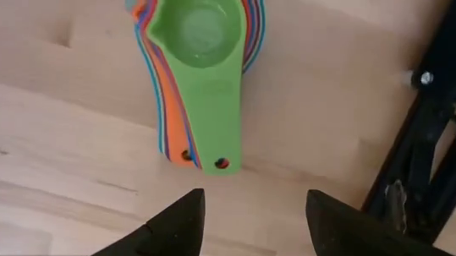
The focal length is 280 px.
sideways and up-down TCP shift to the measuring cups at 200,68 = Left 0.030 meters and up 0.044 meters
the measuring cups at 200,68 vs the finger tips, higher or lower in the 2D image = Higher
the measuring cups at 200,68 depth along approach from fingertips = 0.075 meters
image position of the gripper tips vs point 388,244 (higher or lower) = Higher
